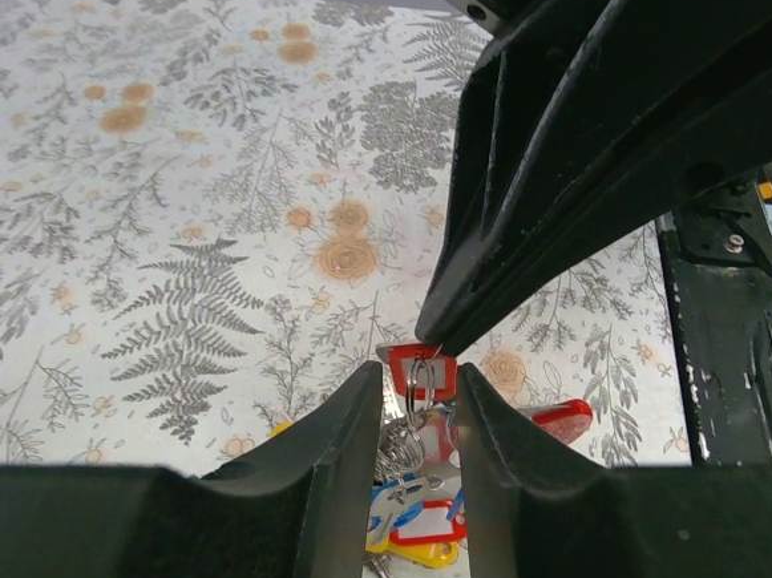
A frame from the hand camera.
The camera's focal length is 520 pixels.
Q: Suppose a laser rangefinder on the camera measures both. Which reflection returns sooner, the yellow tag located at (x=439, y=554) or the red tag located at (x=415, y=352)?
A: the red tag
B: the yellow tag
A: A: the red tag
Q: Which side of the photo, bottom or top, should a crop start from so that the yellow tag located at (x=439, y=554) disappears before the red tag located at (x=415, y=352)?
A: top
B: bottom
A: B: bottom
